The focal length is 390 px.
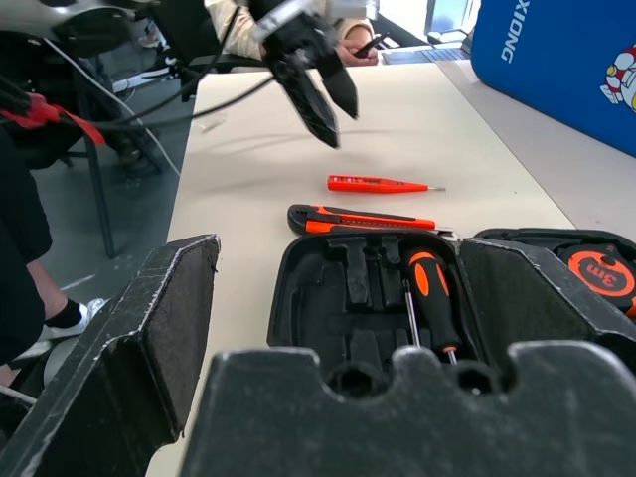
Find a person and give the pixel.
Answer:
(343, 41)

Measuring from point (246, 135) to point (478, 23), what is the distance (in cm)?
37.5

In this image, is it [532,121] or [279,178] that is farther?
[532,121]

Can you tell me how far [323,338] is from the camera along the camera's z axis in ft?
0.92

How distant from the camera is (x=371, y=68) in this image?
65.4 cm

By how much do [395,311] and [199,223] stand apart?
0.20 meters

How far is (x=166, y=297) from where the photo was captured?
0.07m

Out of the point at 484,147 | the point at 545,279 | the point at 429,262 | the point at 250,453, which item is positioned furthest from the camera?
the point at 484,147

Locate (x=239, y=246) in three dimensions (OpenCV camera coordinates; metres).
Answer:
(-0.068, 0.007, 0.358)

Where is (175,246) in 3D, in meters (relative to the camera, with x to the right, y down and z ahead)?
(-0.028, 0.002, 0.079)

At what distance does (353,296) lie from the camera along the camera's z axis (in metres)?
0.29

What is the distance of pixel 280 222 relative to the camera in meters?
0.38

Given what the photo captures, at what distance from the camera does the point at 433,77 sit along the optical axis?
2.044 ft

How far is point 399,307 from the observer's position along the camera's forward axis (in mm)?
293

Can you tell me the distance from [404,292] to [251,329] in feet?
0.39

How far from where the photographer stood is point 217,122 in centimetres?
52.1

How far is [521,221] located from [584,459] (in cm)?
37.5

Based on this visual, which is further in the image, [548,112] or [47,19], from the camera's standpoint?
[548,112]
